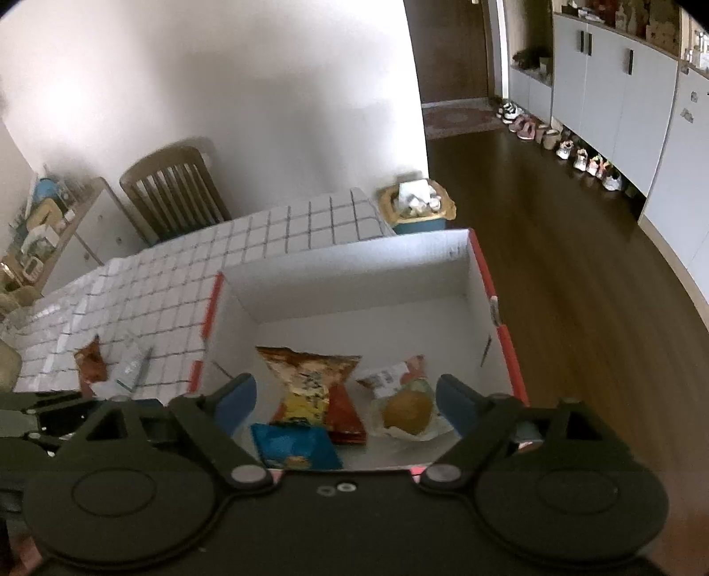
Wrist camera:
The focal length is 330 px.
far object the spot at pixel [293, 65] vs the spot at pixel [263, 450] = the spot at pixel [293, 65]
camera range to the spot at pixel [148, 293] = 54.4 centimetres
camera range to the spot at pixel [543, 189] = 156.5 centimetres
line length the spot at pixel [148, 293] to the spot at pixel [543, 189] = 190.8 centimetres
